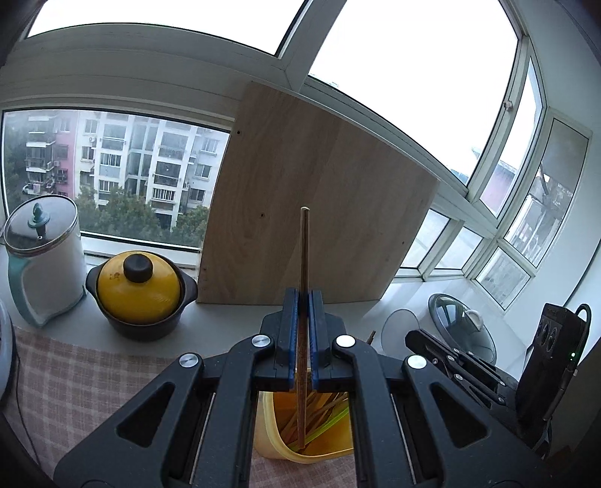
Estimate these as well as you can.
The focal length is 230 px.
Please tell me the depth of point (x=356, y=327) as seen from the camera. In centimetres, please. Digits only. 54.6
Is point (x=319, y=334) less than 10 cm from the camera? yes
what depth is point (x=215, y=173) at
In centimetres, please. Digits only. 44.1
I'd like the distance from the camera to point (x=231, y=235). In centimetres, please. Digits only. 38.5
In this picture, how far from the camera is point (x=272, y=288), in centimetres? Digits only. 48.1
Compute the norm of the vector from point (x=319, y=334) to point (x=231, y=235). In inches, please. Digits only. 12.9
